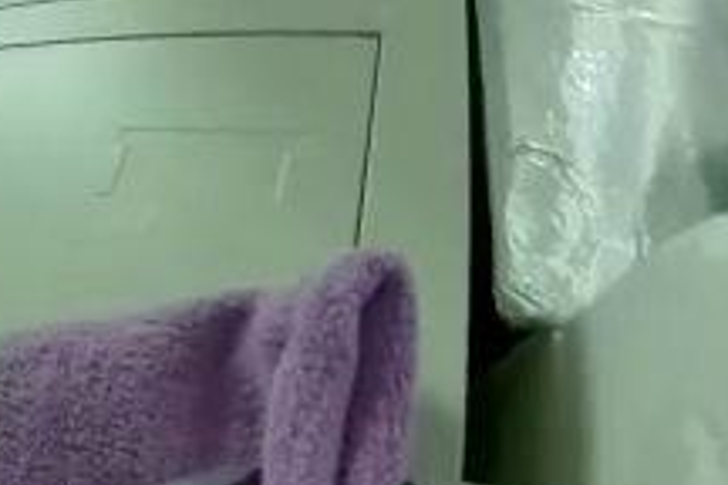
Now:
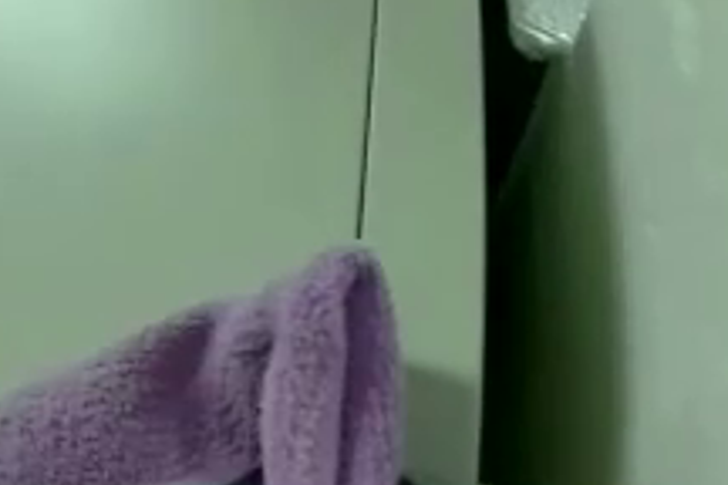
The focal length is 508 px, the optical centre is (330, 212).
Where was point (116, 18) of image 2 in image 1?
[49, 281]
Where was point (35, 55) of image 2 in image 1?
out of view
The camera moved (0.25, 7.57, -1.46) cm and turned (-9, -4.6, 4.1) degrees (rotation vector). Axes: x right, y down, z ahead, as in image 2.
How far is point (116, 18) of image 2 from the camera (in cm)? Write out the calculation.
Same point in image 1: (49, 281)
Lens distortion: too large to triangulate
Depth: about 17.5 cm
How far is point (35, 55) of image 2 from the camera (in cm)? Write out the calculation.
Same point in image 1: out of view, so can't triangulate
Depth: about 17.8 cm
